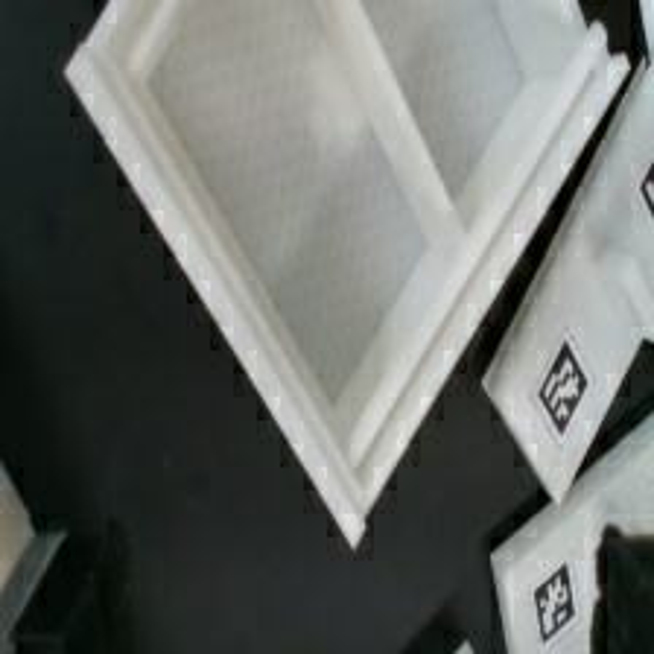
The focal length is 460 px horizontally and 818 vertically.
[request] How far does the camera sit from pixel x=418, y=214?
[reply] The range from the camera to pixel x=418, y=214 is 203 mm.
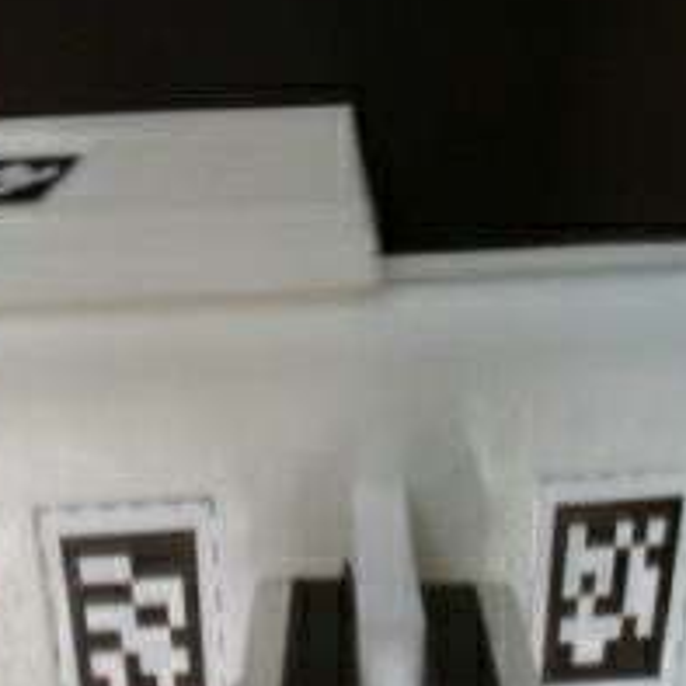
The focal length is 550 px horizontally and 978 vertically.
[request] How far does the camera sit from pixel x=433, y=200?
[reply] The range from the camera to pixel x=433, y=200 is 131 mm.
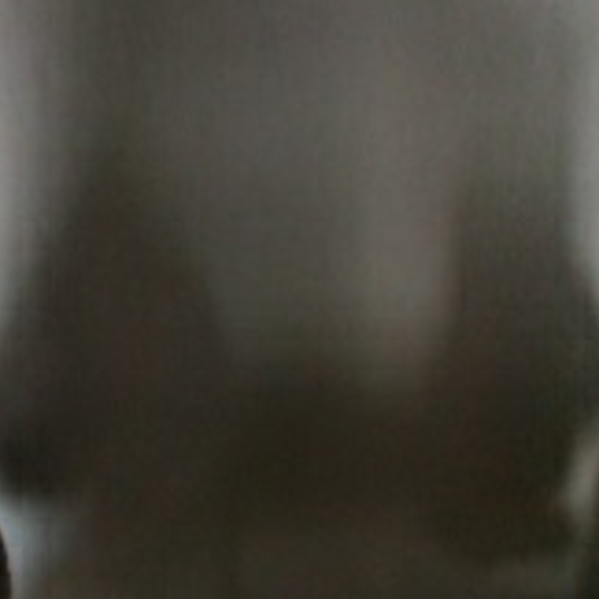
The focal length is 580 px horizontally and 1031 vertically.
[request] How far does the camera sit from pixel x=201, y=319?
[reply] The range from the camera to pixel x=201, y=319 is 79 mm.
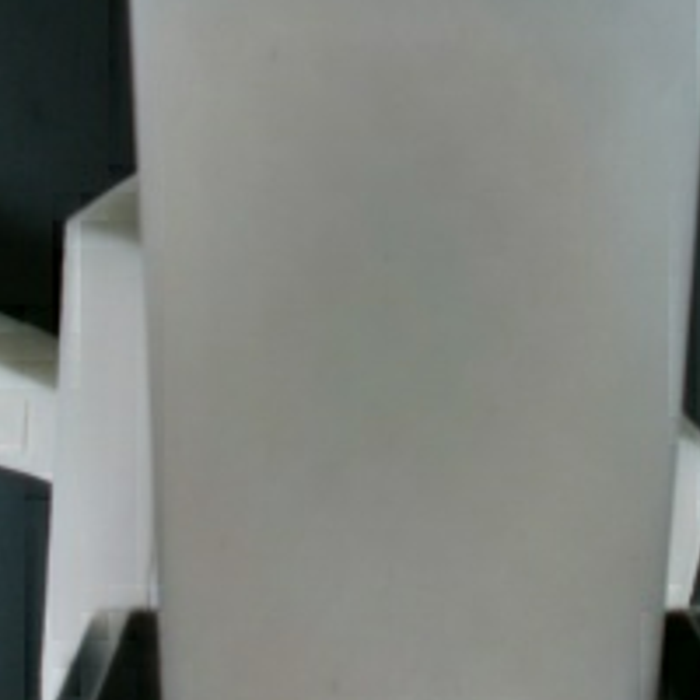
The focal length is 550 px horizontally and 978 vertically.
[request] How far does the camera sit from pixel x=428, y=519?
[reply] The range from the camera to pixel x=428, y=519 is 68 mm.
